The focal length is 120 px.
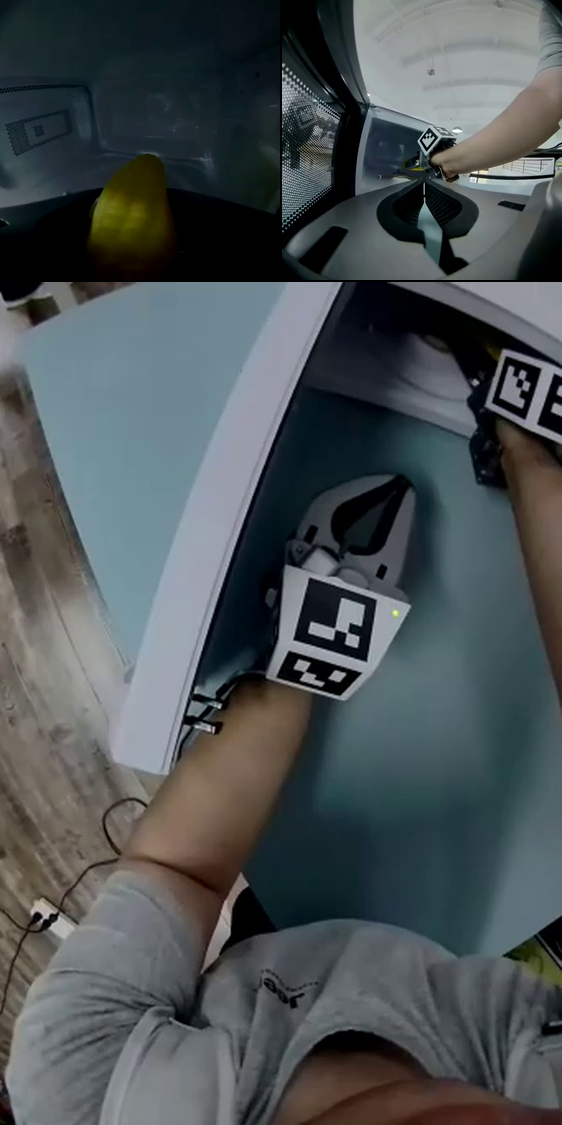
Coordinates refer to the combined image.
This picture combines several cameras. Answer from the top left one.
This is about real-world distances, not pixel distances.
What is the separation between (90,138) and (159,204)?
25.7cm

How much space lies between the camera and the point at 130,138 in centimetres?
27.6

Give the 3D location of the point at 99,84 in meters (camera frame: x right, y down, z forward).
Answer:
(-0.095, -0.129, 0.251)

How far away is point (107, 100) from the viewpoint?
26.1 centimetres

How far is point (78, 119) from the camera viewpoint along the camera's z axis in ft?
0.846

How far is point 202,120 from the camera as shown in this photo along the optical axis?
0.669ft

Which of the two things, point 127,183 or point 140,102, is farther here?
point 140,102

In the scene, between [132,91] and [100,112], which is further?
[100,112]

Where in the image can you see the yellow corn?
(131, 216)

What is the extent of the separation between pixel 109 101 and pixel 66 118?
4.02 inches

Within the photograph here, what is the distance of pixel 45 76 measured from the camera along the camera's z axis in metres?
0.148

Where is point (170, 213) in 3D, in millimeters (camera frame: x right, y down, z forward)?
(22, 54, 80)

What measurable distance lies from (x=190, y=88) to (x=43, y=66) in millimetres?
245

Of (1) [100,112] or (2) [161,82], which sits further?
(1) [100,112]

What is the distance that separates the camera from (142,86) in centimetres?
22.0

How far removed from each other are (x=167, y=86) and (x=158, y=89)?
0.018 meters

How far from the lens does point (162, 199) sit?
0.283ft

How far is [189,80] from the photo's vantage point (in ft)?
0.611
